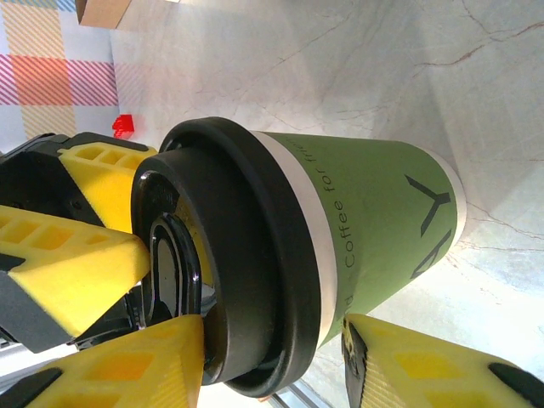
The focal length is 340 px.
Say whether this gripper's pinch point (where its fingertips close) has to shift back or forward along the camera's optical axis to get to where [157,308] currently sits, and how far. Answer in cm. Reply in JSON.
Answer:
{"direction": "forward", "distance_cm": 2.1}

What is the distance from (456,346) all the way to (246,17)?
27.0cm

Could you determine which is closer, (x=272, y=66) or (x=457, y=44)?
(x=457, y=44)

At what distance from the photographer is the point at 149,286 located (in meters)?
0.12

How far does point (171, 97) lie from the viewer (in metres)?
0.42

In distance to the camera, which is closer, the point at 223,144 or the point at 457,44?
the point at 223,144

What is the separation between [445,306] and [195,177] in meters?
0.15

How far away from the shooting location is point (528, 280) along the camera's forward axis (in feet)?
0.44

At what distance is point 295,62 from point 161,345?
0.668ft

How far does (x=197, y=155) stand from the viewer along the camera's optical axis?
0.292 feet

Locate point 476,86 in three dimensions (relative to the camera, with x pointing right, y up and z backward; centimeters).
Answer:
(8.7, 5.0, -13.8)

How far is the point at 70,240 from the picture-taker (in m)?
0.11

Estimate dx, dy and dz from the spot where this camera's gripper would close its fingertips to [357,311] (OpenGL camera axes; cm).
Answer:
(2.6, 0.2, -1.0)

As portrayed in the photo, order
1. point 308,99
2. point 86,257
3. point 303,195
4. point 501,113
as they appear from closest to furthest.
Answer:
point 303,195
point 86,257
point 501,113
point 308,99

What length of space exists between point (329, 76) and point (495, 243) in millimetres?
128

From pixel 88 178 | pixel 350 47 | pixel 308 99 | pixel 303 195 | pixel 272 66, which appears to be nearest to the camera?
pixel 303 195

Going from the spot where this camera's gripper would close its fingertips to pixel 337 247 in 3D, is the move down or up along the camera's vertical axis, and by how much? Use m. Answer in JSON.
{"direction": "up", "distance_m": 0.024}

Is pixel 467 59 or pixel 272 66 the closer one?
pixel 467 59

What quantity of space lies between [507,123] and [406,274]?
74 millimetres

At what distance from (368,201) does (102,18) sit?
23.57 inches

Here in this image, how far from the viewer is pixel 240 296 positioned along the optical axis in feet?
0.24

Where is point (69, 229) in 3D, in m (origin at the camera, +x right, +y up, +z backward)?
(-0.070, -0.008, -0.116)

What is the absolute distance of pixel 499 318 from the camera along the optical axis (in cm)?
14.5

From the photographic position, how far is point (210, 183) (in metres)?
0.08

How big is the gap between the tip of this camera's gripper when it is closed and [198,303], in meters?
0.02

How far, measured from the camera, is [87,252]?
0.356ft

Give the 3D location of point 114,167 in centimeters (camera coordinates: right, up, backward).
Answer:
(-6.9, 1.7, -15.0)
